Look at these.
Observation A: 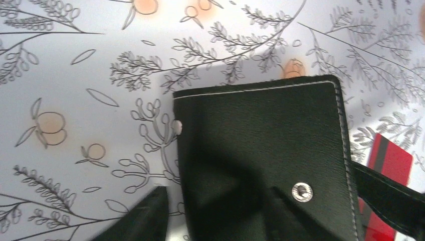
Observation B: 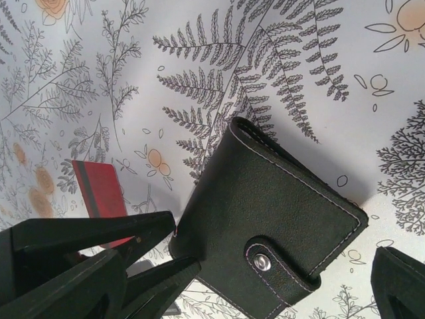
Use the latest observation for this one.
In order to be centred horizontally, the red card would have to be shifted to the right.
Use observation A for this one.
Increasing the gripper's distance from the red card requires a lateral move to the left.
